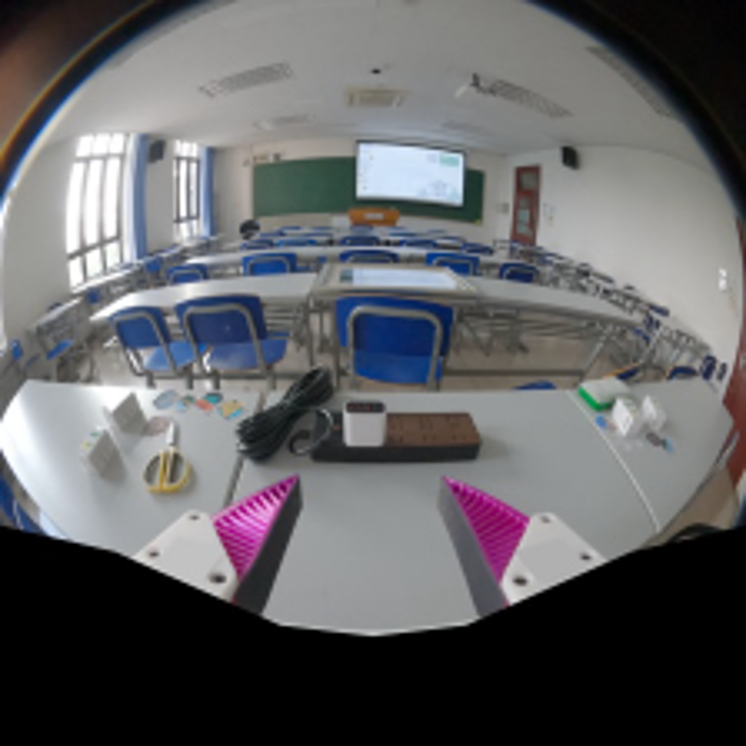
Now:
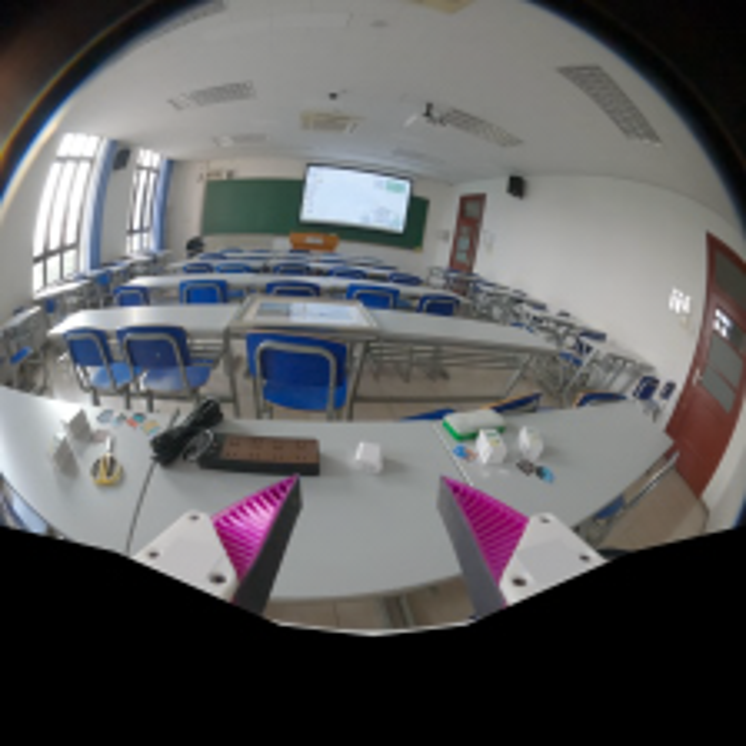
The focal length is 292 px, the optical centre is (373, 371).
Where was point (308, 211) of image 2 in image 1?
[363, 188]
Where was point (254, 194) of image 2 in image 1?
[306, 174]
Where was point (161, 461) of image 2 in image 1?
[254, 455]
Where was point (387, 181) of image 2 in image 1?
[440, 155]
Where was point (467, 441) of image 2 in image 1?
[604, 411]
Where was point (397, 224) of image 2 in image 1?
[456, 198]
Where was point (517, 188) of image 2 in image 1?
[571, 158]
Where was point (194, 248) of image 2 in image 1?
[248, 230]
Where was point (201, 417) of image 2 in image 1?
[308, 393]
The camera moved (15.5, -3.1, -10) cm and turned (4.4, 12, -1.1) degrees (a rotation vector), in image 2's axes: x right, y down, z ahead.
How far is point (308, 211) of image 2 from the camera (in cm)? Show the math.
In image 1: (363, 188)
Lens distortion: too large to triangulate
Depth ≈ 593.1 cm
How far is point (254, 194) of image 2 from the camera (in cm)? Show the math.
In image 1: (306, 174)
Lens distortion: too large to triangulate
Depth ≈ 538.1 cm
